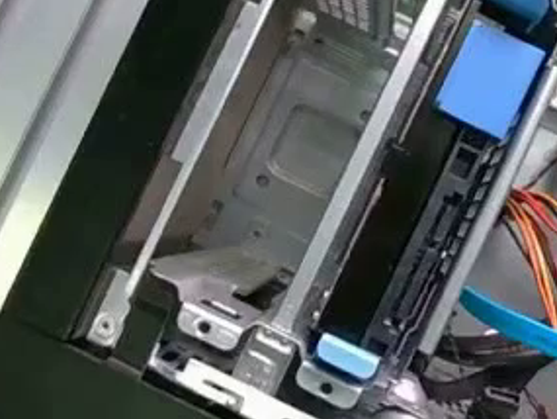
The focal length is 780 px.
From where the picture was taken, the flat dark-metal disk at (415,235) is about 8.2 in away.
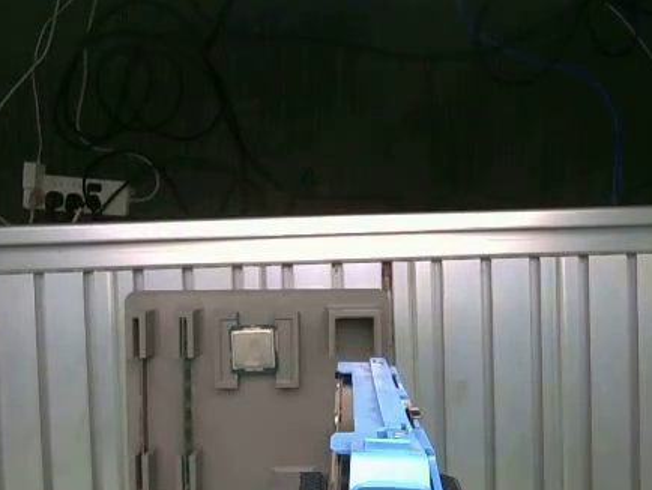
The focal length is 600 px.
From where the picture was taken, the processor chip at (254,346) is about 18.0 in away.
